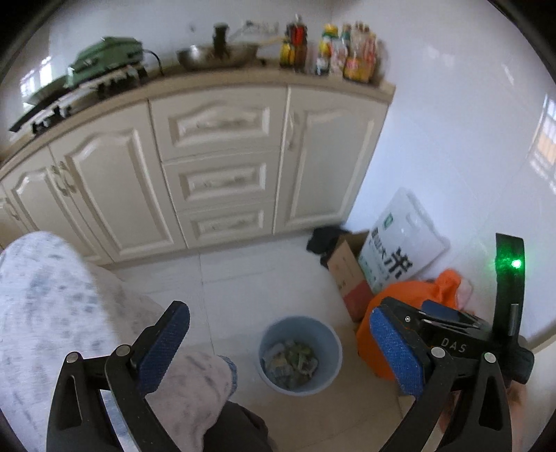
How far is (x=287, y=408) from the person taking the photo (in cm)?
62.7

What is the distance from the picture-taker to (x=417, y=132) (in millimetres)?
543

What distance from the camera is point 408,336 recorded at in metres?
0.076

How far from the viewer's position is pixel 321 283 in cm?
99.2

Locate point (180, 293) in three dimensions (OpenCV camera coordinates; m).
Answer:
(-0.427, 0.211, 0.879)

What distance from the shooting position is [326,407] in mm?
633

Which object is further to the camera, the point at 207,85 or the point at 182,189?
the point at 182,189

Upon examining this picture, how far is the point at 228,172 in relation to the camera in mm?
656

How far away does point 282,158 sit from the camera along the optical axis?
671 millimetres

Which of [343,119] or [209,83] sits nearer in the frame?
[209,83]

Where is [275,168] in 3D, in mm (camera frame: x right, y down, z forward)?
(-14, -246, 694)

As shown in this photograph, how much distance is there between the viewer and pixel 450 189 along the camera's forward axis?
18.97 inches

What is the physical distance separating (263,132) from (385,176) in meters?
0.473

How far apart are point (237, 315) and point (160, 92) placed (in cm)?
81.6

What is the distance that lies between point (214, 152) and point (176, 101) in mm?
196

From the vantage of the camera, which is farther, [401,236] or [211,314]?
[211,314]

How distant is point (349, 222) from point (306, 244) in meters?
0.246

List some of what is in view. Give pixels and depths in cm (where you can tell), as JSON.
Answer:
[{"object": "light blue trash bin", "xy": [312, 330], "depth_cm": 67.3}, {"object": "patterned cloth", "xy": [52, 313]}]
